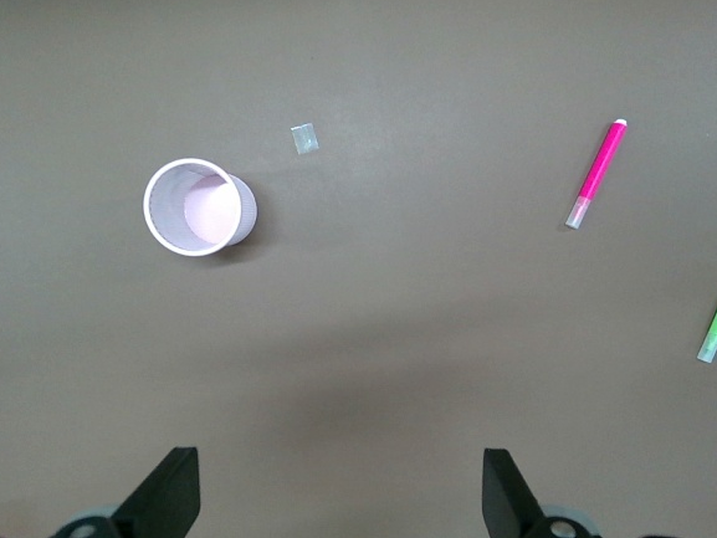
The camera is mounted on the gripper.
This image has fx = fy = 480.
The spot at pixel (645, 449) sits 0.579 m from the camera.
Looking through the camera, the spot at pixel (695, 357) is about 0.568 m away.
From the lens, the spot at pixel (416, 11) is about 0.523 m away.
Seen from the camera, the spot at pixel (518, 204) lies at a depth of 0.546 m.
